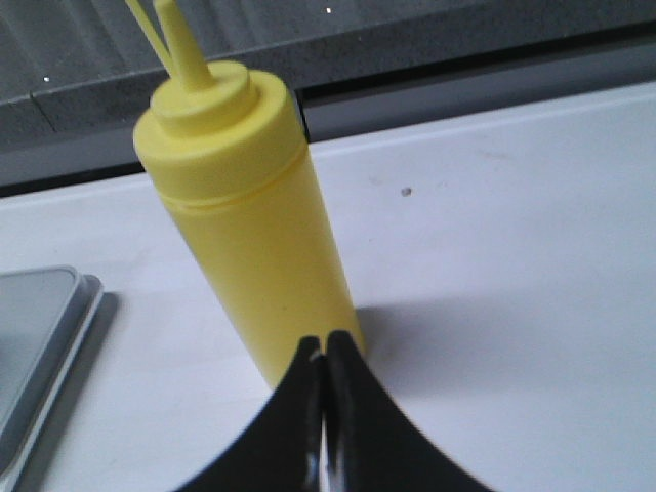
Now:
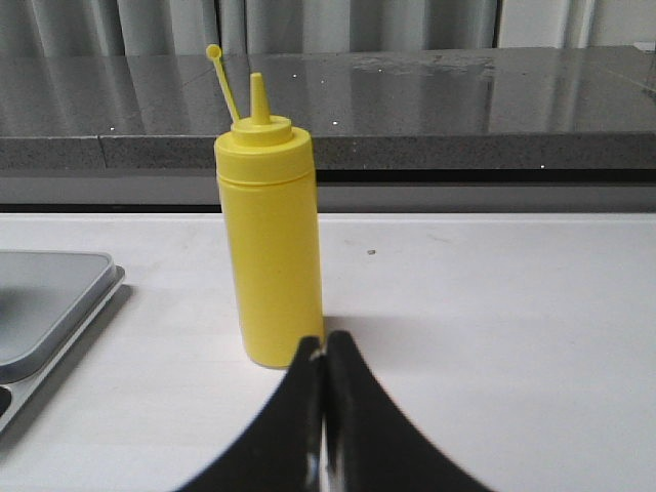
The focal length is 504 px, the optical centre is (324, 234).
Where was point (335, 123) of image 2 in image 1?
[329, 11]
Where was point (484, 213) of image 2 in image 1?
[548, 100]
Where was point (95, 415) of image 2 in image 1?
out of view
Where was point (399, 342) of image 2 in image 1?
[468, 336]
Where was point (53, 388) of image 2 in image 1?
[40, 471]
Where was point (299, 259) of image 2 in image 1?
[312, 278]
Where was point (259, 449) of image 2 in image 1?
on the gripper
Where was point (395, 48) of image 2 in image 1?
out of view
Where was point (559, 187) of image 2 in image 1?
[650, 44]
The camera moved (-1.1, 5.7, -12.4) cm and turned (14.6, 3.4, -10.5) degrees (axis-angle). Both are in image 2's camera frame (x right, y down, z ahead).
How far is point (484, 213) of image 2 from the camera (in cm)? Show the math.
Same point in image 1: (548, 100)
Lens distortion: small
Without the rotation = (548, 100) rotated by (-14.6, -3.4, 10.5) degrees = (516, 270)
Disparity in y = 270 − 213 = 57 px
Pixels from centre = 270 − 234 = 36 px
Depth = (focal length × move down − pixels from centre × move ahead) ÷ disparity = (504 × 5.7 − 36 × (-12.4)) ÷ 57 = (2872.8 − (-446.4)) ÷ 57 = 3319.2 ÷ 57 = 58.2 cm
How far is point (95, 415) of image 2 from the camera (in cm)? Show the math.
Same point in image 1: out of view, so can't triangulate
Estimated depth ≈ 33.6 cm
